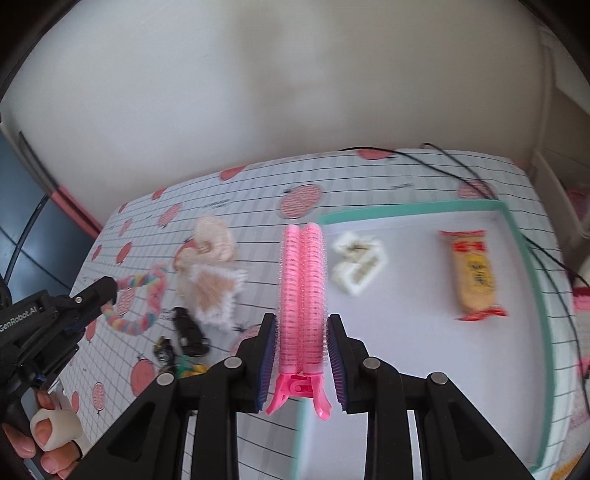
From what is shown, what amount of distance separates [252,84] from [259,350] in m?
0.454

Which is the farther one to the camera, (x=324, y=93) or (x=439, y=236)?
(x=324, y=93)

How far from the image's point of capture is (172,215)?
0.438 m

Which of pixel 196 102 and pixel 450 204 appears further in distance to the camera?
pixel 196 102

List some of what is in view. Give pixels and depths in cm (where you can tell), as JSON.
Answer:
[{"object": "mint-rimmed tray", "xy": [549, 350]}, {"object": "snack packet", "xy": [473, 275], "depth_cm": 15.7}, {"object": "pink hair-roller clip", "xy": [303, 295], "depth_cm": 11.4}]

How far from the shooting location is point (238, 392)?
67 mm

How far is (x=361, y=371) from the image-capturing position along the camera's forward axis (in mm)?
75

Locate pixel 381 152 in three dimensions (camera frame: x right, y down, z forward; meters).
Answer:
(0.134, -0.176, 0.325)

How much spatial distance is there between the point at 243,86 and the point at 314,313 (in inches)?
17.65

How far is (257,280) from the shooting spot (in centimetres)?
26.9

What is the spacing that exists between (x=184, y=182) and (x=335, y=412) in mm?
580

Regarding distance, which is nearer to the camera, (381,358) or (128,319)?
(381,358)

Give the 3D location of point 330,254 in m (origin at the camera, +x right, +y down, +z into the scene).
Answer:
(0.034, -0.007, 0.249)

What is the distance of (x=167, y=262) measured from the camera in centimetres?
35.4

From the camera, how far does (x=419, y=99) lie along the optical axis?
0.915ft

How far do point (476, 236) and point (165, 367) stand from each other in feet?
1.199

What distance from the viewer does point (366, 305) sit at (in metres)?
0.206

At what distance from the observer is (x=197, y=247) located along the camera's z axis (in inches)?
11.34
